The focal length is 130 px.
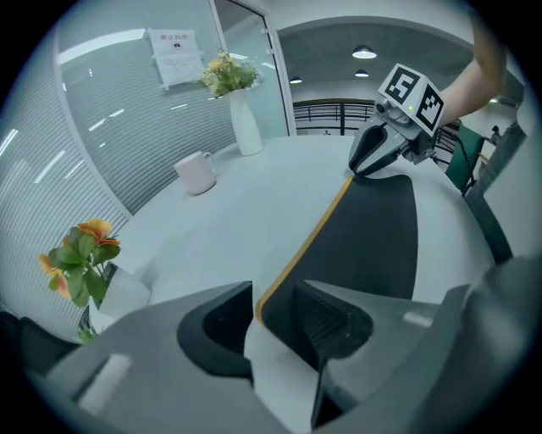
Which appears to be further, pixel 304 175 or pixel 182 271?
pixel 304 175

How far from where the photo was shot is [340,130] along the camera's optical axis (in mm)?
1524

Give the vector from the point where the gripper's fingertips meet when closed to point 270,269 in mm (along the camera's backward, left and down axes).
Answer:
(-25, 12, 3)

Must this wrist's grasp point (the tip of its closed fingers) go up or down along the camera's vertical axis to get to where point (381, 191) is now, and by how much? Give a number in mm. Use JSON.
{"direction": "up", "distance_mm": 99}

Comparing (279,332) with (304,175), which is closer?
(279,332)

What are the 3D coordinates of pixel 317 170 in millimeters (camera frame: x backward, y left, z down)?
(-269, -97, -107)

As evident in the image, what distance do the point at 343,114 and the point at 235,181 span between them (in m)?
2.022

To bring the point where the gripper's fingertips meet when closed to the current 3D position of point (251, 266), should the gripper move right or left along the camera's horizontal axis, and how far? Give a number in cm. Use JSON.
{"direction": "left", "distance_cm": 3.4}

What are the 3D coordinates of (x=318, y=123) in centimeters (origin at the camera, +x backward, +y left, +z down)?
(-257.6, -108.5, -230.2)

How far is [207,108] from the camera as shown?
0.665 meters

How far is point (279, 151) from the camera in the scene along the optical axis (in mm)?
419

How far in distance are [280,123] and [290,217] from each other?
6.370 ft

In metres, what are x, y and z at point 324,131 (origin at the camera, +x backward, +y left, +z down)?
(-2.209, -1.034, -1.766)

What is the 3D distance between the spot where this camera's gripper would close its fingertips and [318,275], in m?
0.038

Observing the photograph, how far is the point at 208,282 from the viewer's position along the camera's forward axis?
0.445 feet

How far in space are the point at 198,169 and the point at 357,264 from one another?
1.173 ft

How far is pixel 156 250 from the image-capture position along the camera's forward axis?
0.194 m

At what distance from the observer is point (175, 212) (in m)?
0.277

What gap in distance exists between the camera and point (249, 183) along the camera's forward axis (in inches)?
11.35

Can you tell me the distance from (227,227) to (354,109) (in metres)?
3.591

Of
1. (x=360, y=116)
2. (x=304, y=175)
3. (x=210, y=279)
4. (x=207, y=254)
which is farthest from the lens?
(x=360, y=116)

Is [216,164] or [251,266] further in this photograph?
[216,164]

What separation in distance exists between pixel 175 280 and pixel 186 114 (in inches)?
36.94

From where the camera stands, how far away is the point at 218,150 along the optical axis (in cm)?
85.9

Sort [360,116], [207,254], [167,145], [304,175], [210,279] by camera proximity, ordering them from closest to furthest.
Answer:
[210,279], [207,254], [304,175], [167,145], [360,116]

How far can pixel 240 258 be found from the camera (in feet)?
0.500

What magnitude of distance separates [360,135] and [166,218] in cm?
47.4
